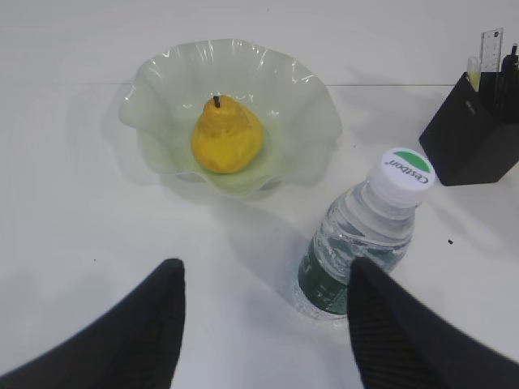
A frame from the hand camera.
Were the pen holder located at (469, 147) exchanged with an item placed at the very middle of the picture, in which direction, right or left, would the item be carried?
a) left b) right
=> b)
To bring the yellow pear toward the bottle located at (368, 223), should the gripper drag it leftward in the image?
a) yes b) no
=> b)
When the yellow pear is pulled away from the bottle located at (368, 223), which side of the yellow pear goes last, left or right?
a) left b) right
=> b)
Starting at the camera, which would the arm touch after the longer straight move, the bottle located at (368, 223) or the yellow pear?
a) the yellow pear b) the bottle
=> a)
